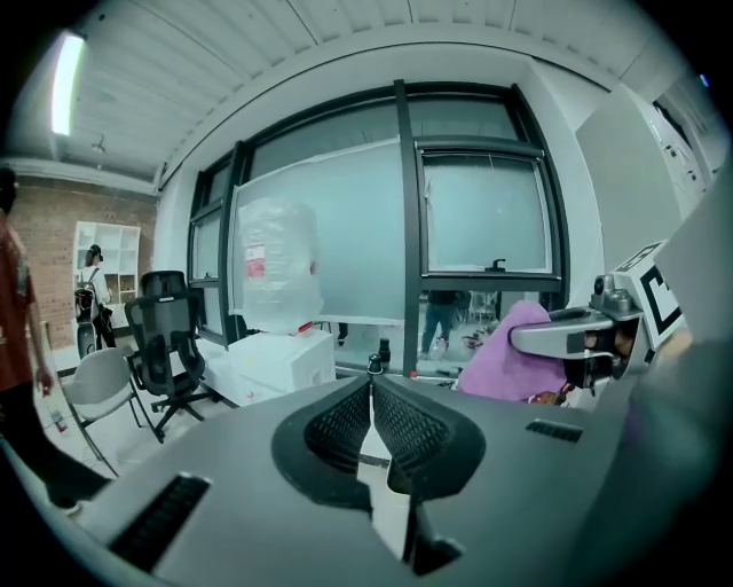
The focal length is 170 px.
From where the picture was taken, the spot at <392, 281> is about 101.6 cm away.
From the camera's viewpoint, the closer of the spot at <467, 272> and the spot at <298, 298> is the spot at <298, 298>.
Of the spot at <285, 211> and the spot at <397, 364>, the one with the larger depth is the spot at <397, 364>.
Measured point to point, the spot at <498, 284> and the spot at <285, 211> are 101.2 cm apart.
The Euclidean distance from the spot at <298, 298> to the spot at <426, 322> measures 79.8 cm.
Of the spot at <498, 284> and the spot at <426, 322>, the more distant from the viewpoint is the spot at <426, 322>.
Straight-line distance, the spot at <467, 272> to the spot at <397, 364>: 74.6 cm.
